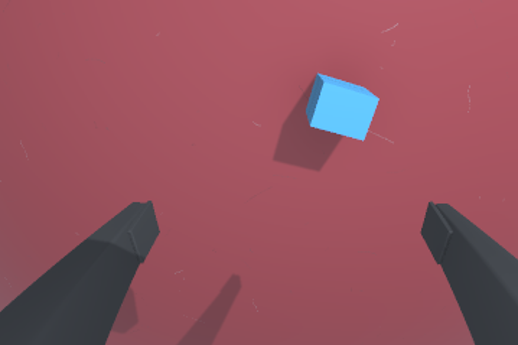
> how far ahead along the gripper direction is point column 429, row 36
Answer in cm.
11 centimetres.
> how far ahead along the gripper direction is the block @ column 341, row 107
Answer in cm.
8 centimetres.
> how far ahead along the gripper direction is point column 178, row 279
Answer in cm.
11 centimetres.
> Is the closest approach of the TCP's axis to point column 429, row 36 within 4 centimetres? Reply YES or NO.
NO.
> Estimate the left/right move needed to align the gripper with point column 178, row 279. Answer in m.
Left 0.10 metres.
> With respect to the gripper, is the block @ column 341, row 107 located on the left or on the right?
Right.
